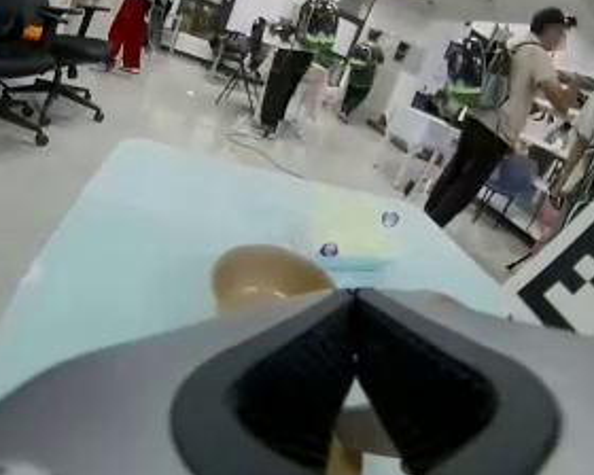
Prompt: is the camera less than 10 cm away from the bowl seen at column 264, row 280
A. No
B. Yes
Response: A

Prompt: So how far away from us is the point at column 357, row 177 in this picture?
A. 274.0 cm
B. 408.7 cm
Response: A

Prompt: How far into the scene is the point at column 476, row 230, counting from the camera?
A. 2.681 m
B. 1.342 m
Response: A

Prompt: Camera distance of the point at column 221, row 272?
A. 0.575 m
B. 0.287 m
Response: B

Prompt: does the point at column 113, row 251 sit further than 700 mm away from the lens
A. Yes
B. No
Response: B

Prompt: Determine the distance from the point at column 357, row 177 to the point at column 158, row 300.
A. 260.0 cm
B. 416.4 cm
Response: A

